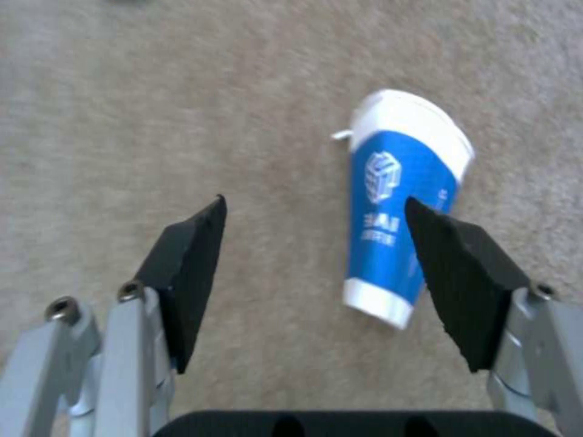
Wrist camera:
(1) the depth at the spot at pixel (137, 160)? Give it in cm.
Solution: 29.7
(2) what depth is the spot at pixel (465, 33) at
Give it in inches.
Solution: 10.0
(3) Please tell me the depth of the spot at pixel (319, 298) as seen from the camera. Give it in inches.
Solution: 10.0
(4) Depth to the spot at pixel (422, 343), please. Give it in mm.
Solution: 240
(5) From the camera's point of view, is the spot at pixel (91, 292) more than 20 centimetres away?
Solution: yes
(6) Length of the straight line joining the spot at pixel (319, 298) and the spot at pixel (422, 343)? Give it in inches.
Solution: 3.4
